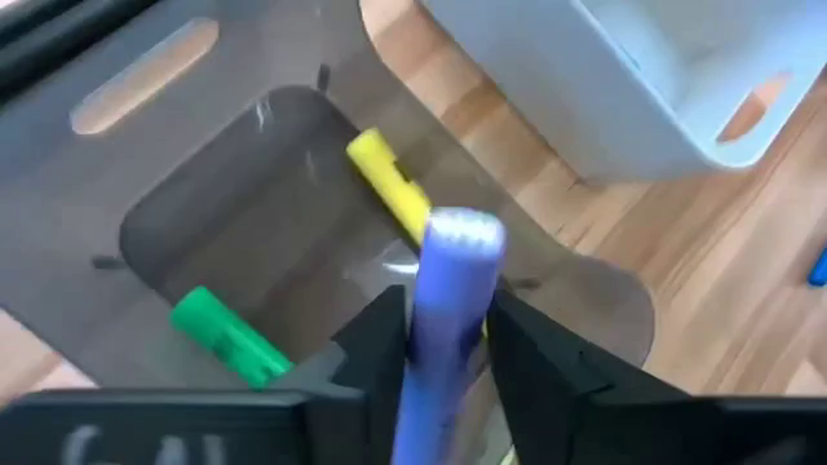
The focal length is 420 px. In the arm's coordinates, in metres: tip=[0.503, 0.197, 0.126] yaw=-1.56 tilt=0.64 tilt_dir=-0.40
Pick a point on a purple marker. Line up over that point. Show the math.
Purple marker: at (445, 279)
Going straight down, the gripper lands at: (455, 310)
Error right in the image ≈ -0.010 m
Error up in the image ≈ 0.005 m
Image right, in the arm's axes = (cos(yaw), sin(yaw)) = (cos(-1.56), sin(-1.56)) = (0.011, -1.000)
Image up, in the arm's axes = (-sin(yaw), cos(yaw)) = (1.000, 0.011)
Move = error right * image right + error up * image up = -0.010 * (0.011, -1.000) + 0.005 * (1.000, 0.011) = (0.005, 0.010) m
Goal = tip + move = (0.503, 0.197) + (0.005, 0.010) = (0.508, 0.207) m
Distance to move = sqrt(0.005^2 + 0.010^2) = 0.011 m
Lined up before the move (within 0.02 m)? 0.011 < 0.02, so yes
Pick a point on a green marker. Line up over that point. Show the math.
Green marker: at (228, 337)
Going straight down, the gripper lands at: (455, 310)
Error right in the image ≈ -0.065 m
Error up in the image ≈ -0.007 m
Image right, in the arm's axes = (cos(yaw), sin(yaw)) = (cos(-1.56), sin(-1.56)) = (0.011, -1.000)
Image up, in the arm's axes = (-sin(yaw), cos(yaw)) = (1.000, 0.011)
Move = error right * image right + error up * image up = -0.065 * (0.011, -1.000) + (-0.007) * (1.000, 0.011) = (-0.008, 0.065) m
Goal = tip + move = (0.503, 0.197) + (-0.008, 0.065) = (0.495, 0.262) m
Distance to move = sqrt((-0.008)^2 + 0.065^2) = 0.065 m
Lined up before the move (within 0.02 m)? 0.065 >= 0.02, so no
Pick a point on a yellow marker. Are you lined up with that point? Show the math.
Yellow marker: at (387, 194)
Going straight down, the gripper lands at: (455, 310)
Error right in the image ≈ -0.001 m
Error up in the image ≈ 0.058 m
Image right, in the arm's axes = (cos(yaw), sin(yaw)) = (cos(-1.56), sin(-1.56)) = (0.011, -1.000)
Image up, in the arm's axes = (-sin(yaw), cos(yaw)) = (1.000, 0.011)
Move = error right * image right + error up * image up = -0.001 * (0.011, -1.000) + 0.058 * (1.000, 0.011) = (0.058, 0.002) m
Goal = tip + move = (0.503, 0.197) + (0.058, 0.002) = (0.561, 0.199) m
Distance to move = sqrt(0.058^2 + 0.002^2) = 0.058 m
Lined up (within 0.02 m)? 0.058 >= 0.02, so no
